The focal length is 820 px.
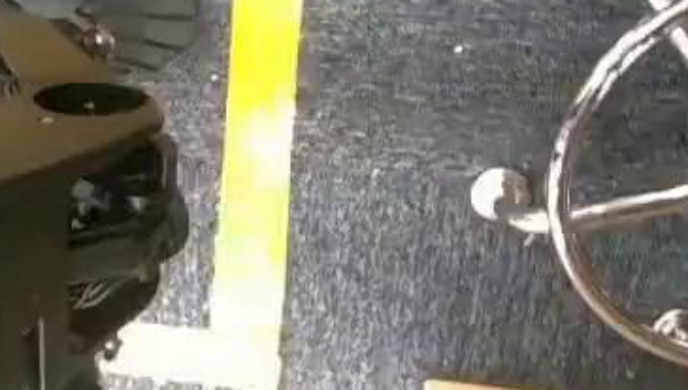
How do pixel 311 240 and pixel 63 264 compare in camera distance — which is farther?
pixel 311 240

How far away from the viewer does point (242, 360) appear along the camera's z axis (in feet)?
1.860

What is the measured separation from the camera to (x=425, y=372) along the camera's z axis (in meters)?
0.577

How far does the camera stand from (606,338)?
57.8 centimetres

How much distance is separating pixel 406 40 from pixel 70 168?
322 mm

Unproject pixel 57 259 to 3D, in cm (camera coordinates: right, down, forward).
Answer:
(-8.1, 1.8, 22.3)

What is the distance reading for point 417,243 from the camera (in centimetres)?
55.1

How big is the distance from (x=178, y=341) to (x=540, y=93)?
285mm

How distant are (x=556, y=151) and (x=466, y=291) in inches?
4.90

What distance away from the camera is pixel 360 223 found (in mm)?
544

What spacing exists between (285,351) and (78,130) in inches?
13.92

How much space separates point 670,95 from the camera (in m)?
0.534

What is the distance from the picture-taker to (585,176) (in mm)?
546

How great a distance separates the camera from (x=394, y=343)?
22.44 inches

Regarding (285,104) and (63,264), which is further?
(285,104)

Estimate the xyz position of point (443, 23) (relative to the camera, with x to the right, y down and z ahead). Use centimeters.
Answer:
(5.8, -10.4, 50.9)

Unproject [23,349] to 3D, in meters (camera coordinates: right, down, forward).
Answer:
(-0.088, 0.043, 0.217)

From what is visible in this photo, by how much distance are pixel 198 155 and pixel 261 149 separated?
41 millimetres

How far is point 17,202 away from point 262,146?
324 millimetres

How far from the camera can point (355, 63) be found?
51.3 centimetres
